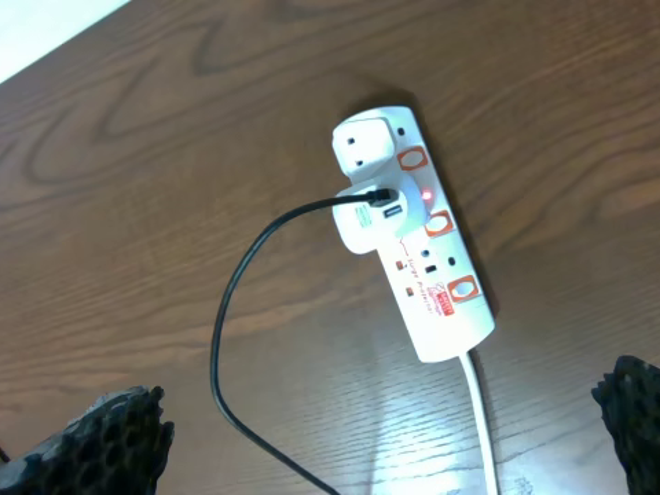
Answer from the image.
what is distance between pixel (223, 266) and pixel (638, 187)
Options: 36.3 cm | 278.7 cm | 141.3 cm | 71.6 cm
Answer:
36.3 cm
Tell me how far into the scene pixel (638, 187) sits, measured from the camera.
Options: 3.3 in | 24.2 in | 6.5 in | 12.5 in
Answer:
12.5 in
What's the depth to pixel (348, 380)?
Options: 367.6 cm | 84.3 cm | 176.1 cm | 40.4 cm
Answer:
40.4 cm
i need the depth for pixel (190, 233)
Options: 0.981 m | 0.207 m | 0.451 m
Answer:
0.451 m
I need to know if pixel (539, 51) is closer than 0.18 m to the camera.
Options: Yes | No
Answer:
No
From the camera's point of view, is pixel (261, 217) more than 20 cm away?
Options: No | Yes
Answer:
Yes
